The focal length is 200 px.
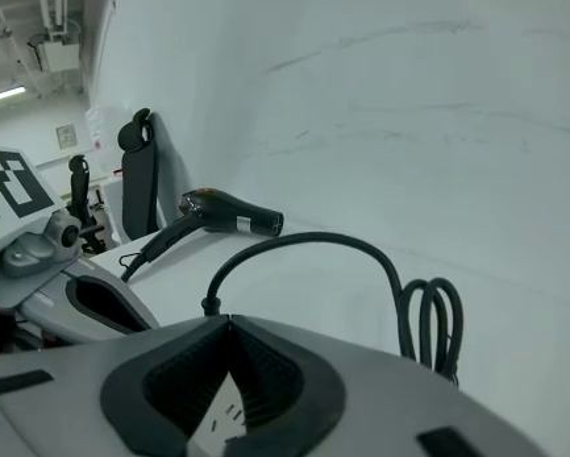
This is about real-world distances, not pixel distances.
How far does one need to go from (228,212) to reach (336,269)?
20.5 centimetres

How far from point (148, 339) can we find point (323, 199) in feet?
1.123

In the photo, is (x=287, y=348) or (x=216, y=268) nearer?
(x=287, y=348)

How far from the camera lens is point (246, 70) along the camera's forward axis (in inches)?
13.59

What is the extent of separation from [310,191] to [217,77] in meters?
0.361

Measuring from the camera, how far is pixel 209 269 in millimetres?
279

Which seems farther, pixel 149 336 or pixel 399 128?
pixel 399 128

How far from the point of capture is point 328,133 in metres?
0.314

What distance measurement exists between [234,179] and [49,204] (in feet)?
1.435

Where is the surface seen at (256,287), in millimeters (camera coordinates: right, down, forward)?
(-35, 76, 247)

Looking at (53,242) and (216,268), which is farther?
(216,268)

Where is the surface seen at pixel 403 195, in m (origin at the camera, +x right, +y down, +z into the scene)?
(0.174, -0.046, 0.281)

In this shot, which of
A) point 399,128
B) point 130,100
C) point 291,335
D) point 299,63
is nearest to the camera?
point 291,335

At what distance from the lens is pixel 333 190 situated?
348 millimetres

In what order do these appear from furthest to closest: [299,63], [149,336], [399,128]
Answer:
1. [299,63]
2. [399,128]
3. [149,336]

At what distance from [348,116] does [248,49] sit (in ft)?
0.843

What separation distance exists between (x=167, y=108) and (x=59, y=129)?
4.622 meters

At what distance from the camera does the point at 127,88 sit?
0.807 metres

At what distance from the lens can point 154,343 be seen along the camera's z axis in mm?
64

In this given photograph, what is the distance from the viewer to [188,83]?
0.466m

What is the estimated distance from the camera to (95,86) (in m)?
1.582

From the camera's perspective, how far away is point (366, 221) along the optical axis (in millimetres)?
331

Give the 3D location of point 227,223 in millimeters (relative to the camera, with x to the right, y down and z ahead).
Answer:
(-105, -9, 352)
